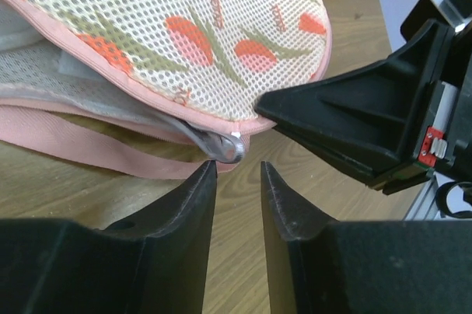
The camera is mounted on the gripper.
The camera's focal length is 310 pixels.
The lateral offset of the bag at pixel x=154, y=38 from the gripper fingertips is 3.5 centimeters to the left.
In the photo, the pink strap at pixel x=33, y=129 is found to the left of the gripper.
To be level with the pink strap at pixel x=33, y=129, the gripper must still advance 1.2 centimeters.
